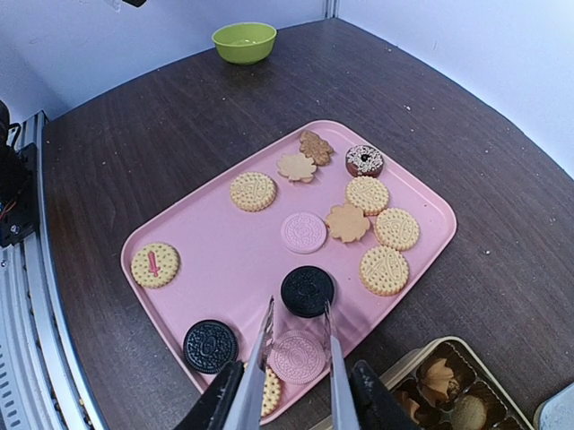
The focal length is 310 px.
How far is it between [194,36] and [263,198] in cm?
46.1

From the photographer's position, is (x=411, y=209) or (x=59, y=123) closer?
(x=411, y=209)

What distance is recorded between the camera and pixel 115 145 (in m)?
0.375

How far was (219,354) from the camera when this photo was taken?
220 mm

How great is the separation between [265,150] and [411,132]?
0.210 meters

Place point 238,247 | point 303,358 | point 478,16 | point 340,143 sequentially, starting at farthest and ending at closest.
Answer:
point 478,16
point 340,143
point 238,247
point 303,358

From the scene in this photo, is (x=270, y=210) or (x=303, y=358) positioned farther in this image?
(x=270, y=210)

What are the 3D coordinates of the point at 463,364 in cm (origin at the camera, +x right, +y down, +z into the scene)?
(12.8, 11.3, 18.3)

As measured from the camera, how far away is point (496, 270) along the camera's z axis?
0.910 ft

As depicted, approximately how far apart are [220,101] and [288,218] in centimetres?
23.5

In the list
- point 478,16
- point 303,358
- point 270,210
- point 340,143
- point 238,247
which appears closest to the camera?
point 303,358

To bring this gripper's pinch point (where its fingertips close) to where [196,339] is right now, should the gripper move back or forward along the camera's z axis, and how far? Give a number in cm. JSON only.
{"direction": "forward", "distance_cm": 13.4}

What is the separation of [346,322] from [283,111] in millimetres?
293

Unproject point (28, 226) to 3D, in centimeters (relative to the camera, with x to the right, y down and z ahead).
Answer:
(-33.2, 1.7, 28.4)

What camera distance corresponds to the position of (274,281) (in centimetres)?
26.9

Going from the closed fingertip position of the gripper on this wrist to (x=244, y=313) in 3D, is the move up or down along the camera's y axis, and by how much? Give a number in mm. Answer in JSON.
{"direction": "down", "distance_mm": 32}

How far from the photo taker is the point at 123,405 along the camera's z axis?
0.654ft

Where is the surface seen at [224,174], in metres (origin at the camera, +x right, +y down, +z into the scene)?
(-0.072, -0.042, 0.324)

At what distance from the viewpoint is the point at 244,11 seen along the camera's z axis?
0.565 meters

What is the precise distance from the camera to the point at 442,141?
0.388m

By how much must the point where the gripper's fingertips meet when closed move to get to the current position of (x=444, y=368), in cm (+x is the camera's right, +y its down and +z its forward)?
(11.2, 6.2, 9.4)

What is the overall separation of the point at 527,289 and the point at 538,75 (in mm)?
368

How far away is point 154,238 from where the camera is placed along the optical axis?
29.1 cm

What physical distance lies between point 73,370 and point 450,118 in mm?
587

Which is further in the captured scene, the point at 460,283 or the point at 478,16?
the point at 478,16

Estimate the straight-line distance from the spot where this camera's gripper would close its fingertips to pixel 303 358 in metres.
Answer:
0.147

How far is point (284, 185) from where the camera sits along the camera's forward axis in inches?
12.99
